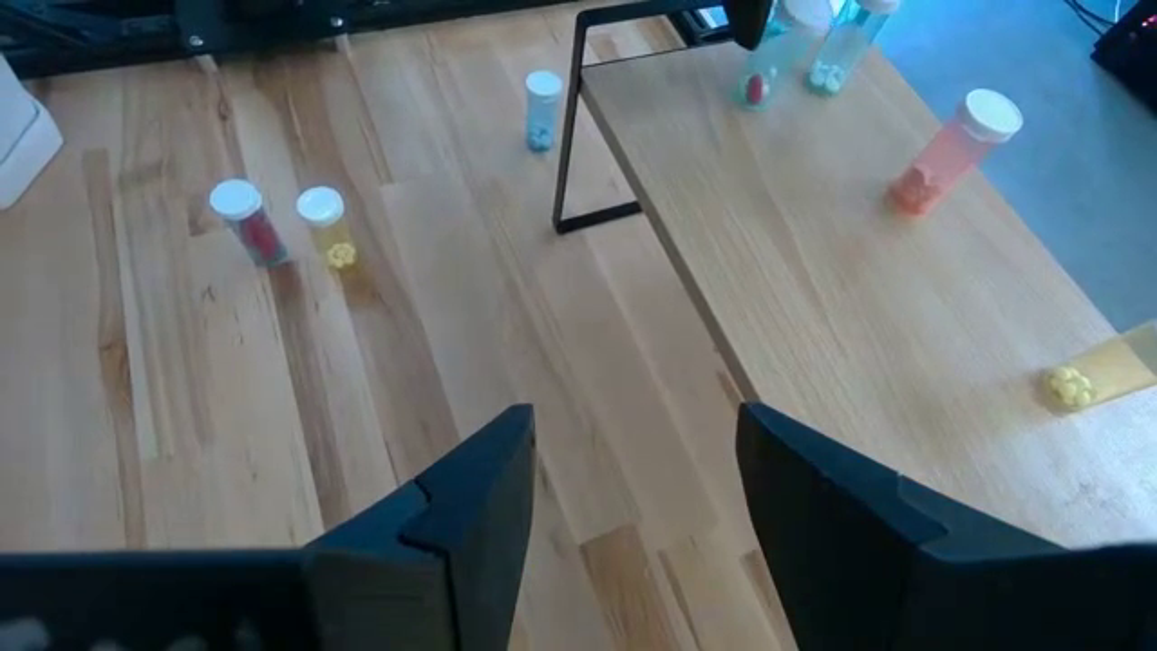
Question: the bottle at column 986, row 123 broader than 5 cm
Write 1 for yes and 0 for no.
Answer: 0

Question: What distance separates the round white cap at column 235, row 198 from the camera?
Answer: ~35 cm

Question: Looking at this photo, what's the depth of the bottle at column 986, row 123?
Answer: ~25 cm

